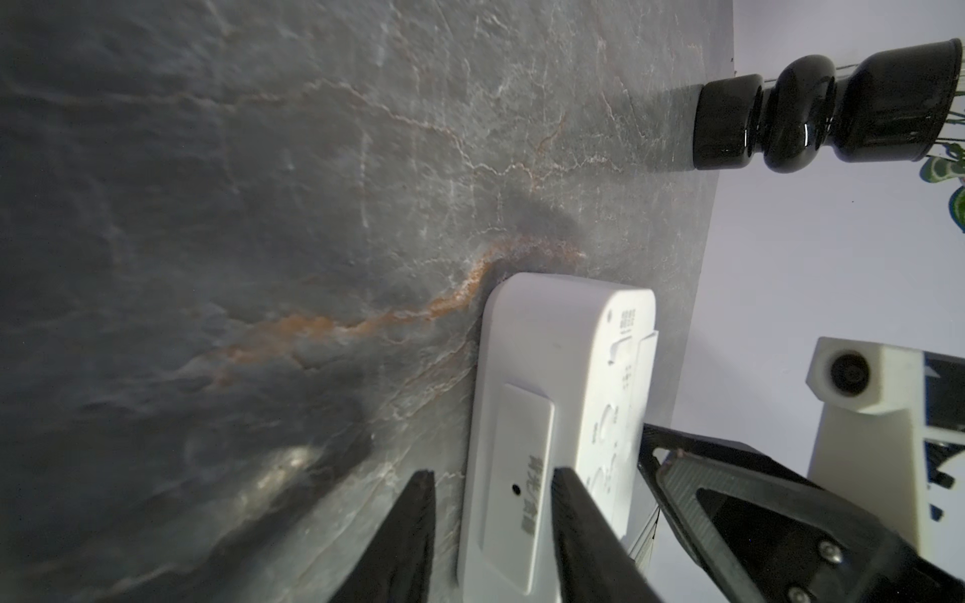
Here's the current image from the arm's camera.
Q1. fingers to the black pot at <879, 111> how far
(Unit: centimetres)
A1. Something like 44.8 cm.

